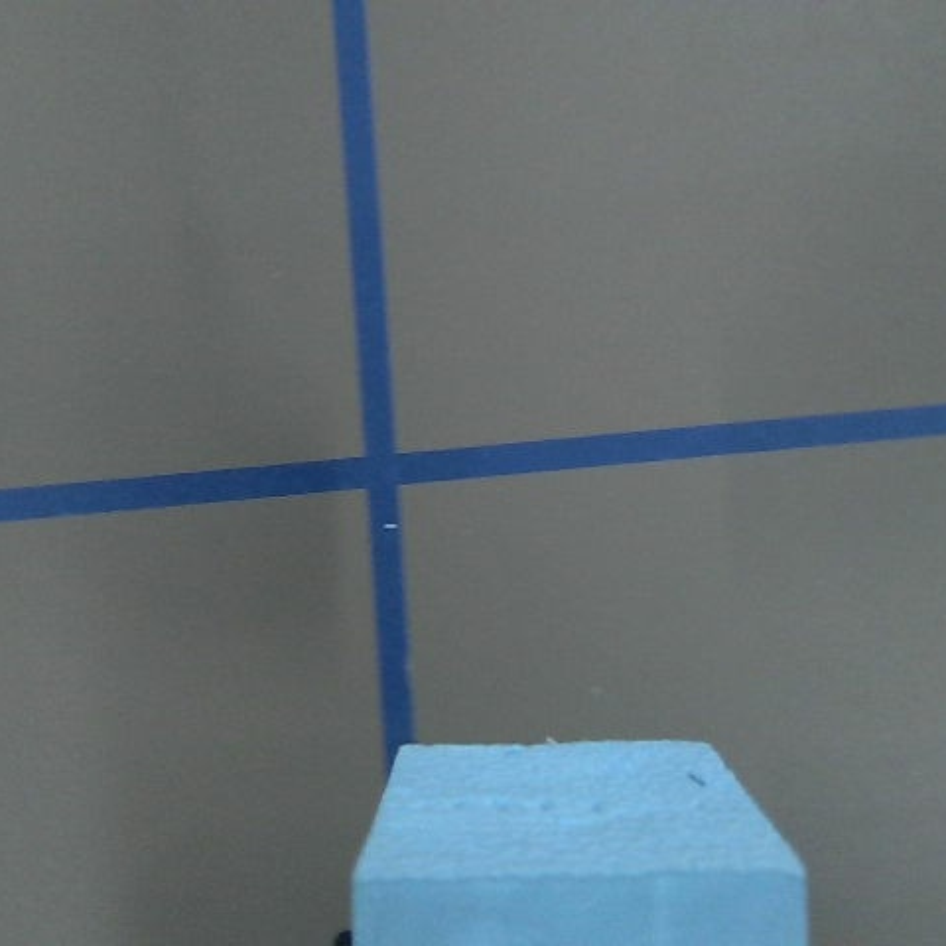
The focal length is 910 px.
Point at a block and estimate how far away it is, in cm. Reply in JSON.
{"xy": [560, 842], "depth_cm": 10.6}
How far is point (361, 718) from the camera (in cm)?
29.1
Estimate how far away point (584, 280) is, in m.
0.290
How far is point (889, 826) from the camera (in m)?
0.306
